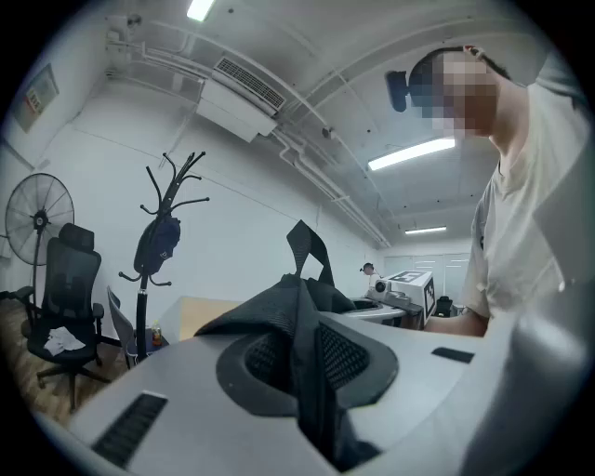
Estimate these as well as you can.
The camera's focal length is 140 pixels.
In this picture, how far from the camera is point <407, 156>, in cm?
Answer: 135.9
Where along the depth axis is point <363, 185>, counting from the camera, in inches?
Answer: 127.5
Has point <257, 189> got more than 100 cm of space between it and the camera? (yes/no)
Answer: yes
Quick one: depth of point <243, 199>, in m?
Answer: 1.769
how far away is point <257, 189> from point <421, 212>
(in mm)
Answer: 4633
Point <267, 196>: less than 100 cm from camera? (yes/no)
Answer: no
